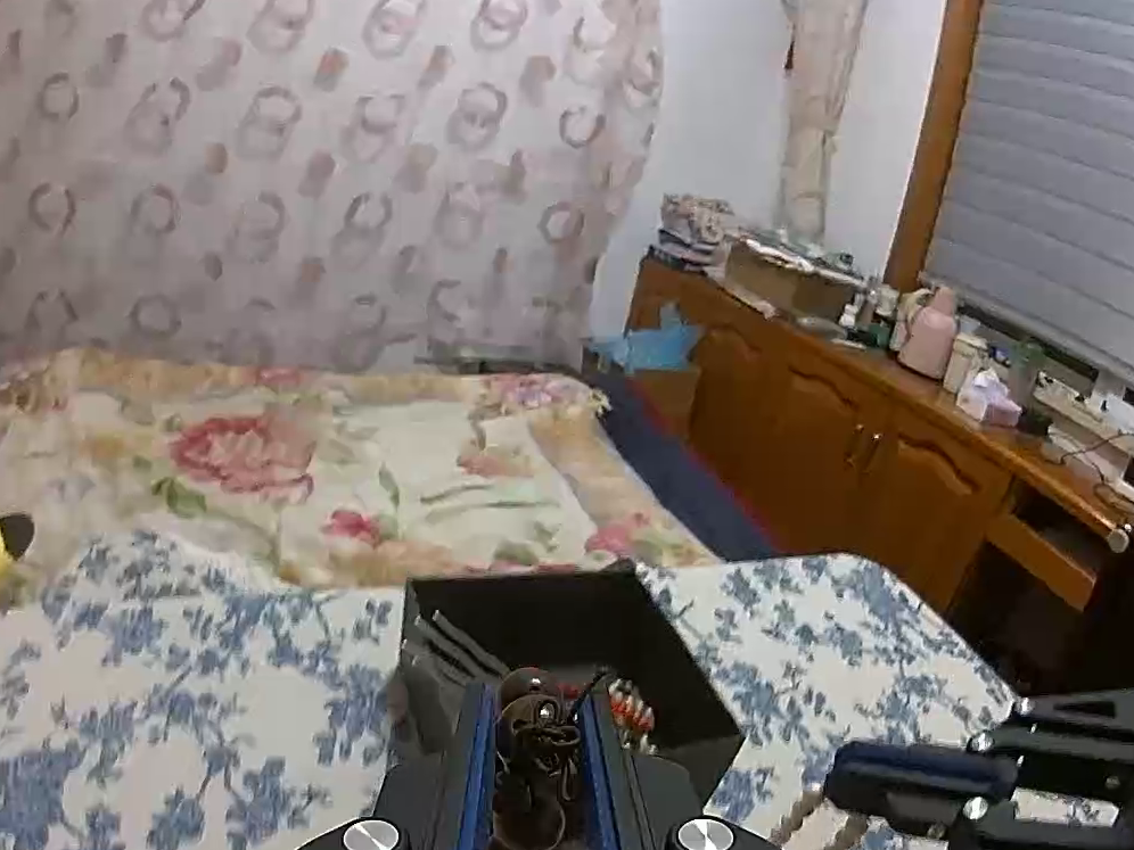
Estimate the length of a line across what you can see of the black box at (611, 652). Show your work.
True span ≈ 14.9 cm
Endpoints: (469, 575), (734, 720)
Apparent span = √((734 − 469)² + (720 − 575)²) = 302 px
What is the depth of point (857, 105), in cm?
183.3
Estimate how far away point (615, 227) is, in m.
2.196
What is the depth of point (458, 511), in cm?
107.5
